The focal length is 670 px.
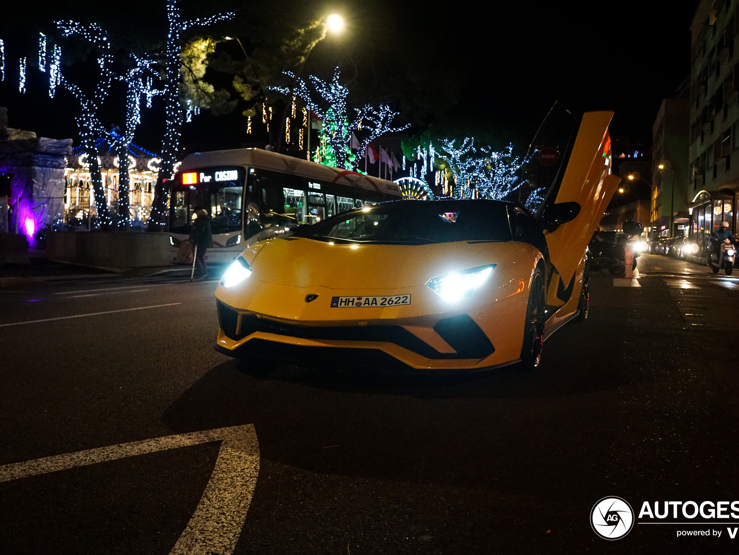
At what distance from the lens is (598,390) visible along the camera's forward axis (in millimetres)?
4411

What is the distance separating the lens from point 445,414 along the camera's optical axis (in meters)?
3.78

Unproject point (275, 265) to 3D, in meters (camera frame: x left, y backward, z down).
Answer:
(0.62, -4.45, -0.08)

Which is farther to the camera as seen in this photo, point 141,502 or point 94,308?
point 94,308

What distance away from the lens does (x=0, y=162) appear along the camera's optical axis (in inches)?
1001

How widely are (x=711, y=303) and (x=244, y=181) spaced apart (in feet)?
36.6

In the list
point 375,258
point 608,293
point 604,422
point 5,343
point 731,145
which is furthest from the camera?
point 731,145

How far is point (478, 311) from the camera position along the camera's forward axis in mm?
3918

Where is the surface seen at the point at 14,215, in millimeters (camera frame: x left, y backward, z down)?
(13107, -25034, -2301)

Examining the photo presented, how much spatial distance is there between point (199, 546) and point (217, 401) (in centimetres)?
182

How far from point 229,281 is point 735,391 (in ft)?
11.4

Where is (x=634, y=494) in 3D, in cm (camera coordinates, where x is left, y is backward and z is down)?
(-106, -267, 87)

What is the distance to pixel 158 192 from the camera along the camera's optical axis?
65.1ft

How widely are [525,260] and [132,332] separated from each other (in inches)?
155

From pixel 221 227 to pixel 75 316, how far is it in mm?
9706

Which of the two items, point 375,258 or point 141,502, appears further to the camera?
point 375,258

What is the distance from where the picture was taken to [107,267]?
59.7 feet

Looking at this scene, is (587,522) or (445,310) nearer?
(587,522)

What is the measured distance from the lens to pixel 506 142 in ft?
161

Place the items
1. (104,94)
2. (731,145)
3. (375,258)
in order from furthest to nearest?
1. (731,145)
2. (104,94)
3. (375,258)

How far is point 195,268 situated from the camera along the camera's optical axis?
14591mm

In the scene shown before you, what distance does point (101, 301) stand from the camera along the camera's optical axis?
31.5 ft

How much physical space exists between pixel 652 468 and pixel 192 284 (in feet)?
36.0
